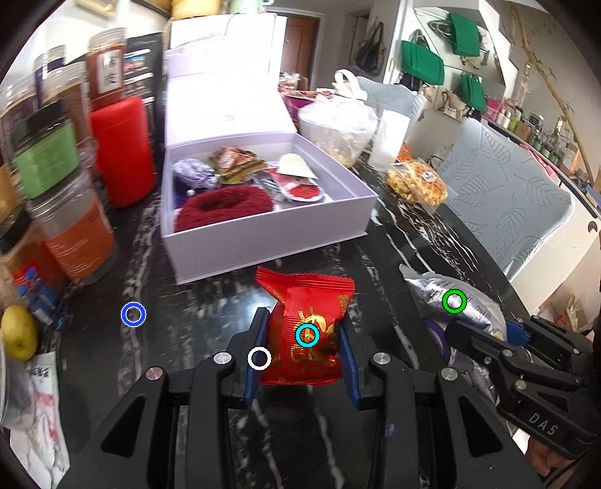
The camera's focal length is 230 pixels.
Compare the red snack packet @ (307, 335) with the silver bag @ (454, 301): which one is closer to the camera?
the red snack packet
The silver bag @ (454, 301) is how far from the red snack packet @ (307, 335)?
roughly 102 mm
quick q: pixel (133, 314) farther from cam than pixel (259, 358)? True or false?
true
